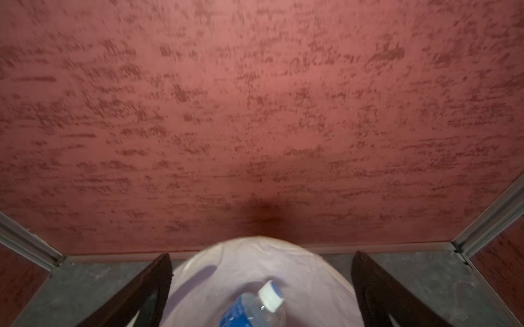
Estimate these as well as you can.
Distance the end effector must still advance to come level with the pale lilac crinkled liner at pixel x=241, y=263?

10.9 cm

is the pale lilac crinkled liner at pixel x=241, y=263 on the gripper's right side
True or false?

false

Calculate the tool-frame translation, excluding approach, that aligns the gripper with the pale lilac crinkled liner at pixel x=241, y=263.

left: 2.3 cm / down: 15.4 cm

